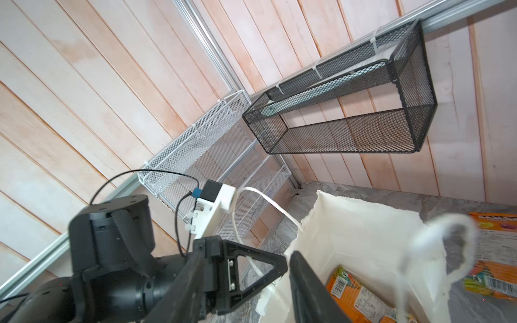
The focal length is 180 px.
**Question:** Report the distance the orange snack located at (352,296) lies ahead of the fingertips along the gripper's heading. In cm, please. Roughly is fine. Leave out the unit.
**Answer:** 13

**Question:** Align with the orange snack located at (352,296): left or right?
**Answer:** right

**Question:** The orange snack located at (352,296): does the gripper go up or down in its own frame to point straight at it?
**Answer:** down

